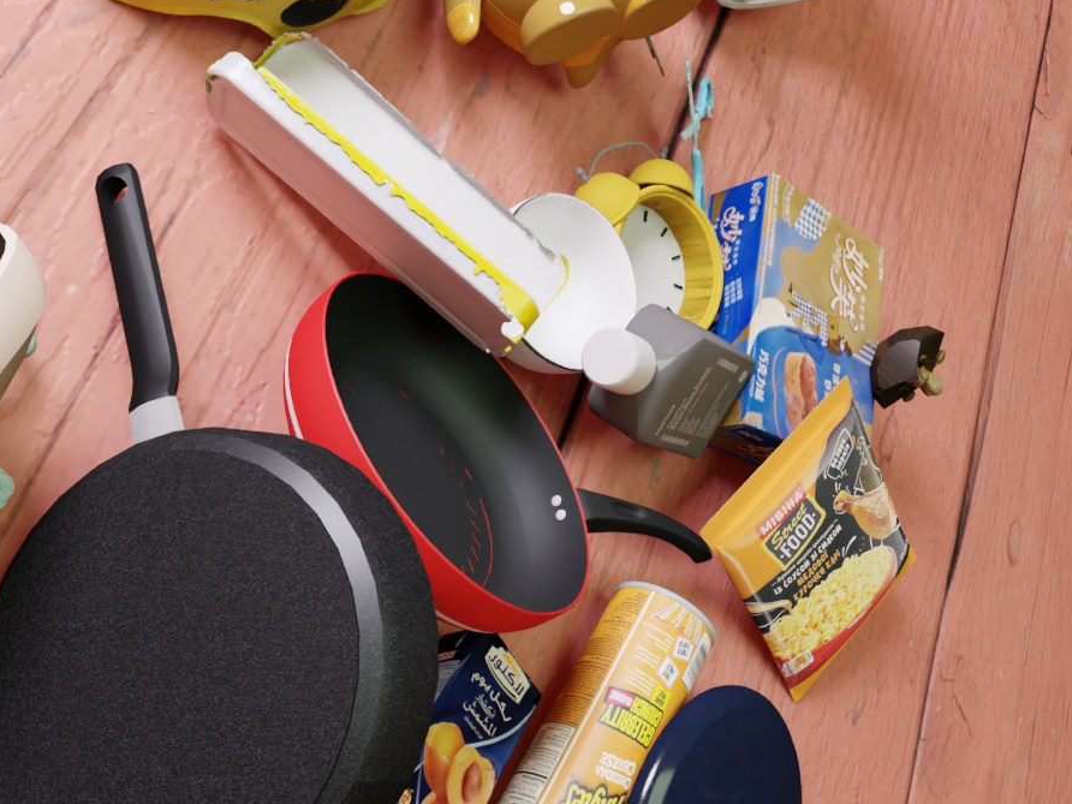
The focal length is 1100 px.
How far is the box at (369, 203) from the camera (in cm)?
59.0
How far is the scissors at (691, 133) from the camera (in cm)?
84.1
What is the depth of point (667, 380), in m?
0.687
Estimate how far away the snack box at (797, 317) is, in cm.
87.3
